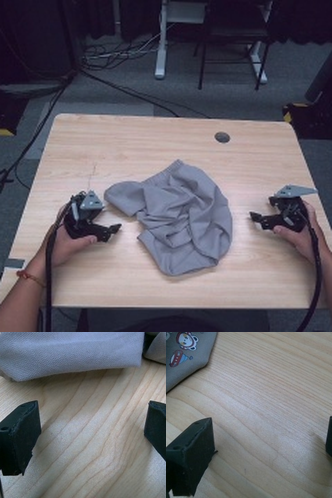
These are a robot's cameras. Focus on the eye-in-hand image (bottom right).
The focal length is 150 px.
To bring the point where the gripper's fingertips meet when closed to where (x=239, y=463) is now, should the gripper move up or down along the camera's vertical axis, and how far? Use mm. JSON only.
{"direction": "down", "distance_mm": 31}

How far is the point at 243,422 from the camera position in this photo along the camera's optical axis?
0.436 ft

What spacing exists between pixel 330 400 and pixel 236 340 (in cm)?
12.5

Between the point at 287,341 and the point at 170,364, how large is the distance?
0.130 meters

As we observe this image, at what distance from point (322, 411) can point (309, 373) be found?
44 mm

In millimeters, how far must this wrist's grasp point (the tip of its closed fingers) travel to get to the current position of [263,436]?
18

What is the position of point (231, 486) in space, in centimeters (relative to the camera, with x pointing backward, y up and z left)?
(-11.3, -5.3, 1.3)

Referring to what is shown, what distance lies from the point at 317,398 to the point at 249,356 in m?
0.085

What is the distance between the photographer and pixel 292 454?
0.117 metres

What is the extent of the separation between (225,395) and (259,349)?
6.9 cm

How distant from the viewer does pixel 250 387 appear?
147mm

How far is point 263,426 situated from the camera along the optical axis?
12.9 cm

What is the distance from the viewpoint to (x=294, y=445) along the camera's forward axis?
0.119 metres

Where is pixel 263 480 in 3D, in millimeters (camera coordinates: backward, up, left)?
(-111, -49, -11)

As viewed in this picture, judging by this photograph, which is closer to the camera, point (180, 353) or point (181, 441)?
point (181, 441)

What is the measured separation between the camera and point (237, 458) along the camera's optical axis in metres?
0.120

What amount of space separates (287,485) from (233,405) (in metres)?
0.081

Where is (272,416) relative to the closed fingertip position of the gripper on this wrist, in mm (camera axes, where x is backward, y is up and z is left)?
(-21, 6, -6)

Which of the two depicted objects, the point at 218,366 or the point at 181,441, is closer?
the point at 181,441

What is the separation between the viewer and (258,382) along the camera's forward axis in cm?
14.9

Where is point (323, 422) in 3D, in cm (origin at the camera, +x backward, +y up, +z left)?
(-12.4, -0.6, -6.3)

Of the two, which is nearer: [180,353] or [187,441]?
[187,441]

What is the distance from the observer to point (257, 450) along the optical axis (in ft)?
0.398

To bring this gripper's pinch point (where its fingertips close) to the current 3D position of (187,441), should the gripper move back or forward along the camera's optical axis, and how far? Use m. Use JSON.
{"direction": "back", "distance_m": 0.042}

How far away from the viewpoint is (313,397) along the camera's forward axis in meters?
0.135
